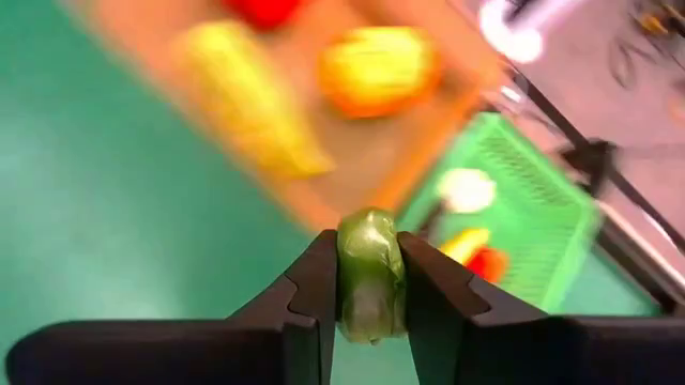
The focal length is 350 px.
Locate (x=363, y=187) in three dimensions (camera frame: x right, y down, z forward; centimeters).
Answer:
(1.8, -0.2, 27.2)

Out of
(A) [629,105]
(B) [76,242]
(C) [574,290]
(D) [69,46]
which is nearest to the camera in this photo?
(B) [76,242]

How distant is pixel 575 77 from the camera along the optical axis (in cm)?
150.8

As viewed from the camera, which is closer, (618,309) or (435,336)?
(435,336)

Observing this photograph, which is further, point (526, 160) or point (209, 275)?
point (526, 160)

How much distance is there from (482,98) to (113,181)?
0.262 meters

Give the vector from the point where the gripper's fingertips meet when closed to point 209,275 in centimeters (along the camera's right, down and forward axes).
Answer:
(-9.7, 3.8, 12.0)

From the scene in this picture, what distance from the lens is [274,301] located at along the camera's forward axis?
6.4 centimetres

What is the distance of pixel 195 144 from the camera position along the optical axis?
0.247 metres

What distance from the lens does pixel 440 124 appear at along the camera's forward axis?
11.65 inches

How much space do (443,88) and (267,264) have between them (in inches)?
8.42

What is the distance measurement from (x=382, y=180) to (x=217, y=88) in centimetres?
13.7

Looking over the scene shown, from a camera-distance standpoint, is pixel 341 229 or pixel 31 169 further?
pixel 31 169

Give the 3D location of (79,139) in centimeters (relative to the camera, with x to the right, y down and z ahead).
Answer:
(-17.2, -3.3, 22.8)

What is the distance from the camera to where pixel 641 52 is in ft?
5.416

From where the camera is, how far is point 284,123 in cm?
21.9

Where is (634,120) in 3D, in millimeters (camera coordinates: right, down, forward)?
(1311, -312, 1536)

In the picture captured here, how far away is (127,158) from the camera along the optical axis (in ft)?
0.765

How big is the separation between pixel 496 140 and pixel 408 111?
0.075 m

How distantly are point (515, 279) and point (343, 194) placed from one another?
0.491ft

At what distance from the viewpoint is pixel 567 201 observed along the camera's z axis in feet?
0.869

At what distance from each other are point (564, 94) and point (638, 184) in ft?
1.607

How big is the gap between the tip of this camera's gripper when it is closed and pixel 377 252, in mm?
21

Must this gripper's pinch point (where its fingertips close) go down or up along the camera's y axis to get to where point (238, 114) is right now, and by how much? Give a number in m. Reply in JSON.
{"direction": "up", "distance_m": 0.067}

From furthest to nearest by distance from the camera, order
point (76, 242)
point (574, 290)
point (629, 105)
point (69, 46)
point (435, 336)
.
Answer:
point (629, 105) → point (574, 290) → point (69, 46) → point (76, 242) → point (435, 336)

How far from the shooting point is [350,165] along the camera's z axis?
10.75 inches

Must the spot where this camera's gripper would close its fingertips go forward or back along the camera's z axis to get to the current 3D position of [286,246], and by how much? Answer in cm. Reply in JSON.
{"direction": "forward", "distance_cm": 13.8}
